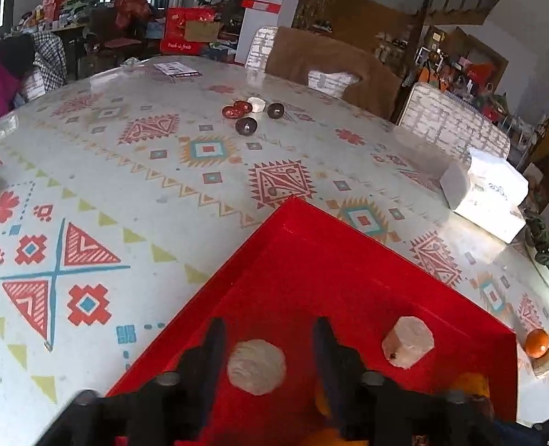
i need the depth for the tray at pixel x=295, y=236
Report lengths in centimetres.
About 22.9 cm.
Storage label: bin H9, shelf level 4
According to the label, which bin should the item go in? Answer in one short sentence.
The item should go in bin H9.
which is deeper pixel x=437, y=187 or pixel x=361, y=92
Pixel x=361, y=92.
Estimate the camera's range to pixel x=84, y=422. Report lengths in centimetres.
About 4.3 cm.
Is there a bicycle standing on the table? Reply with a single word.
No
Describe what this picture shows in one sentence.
A dark gripper, blurred in the foreground, is over a red tray holding pale chunks and some orange items, on a table with a geometric-patterned covering in a cluttered room.
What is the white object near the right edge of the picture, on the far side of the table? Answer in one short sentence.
It is a box of tissues.
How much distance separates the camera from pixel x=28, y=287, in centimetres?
About 13.9 cm.
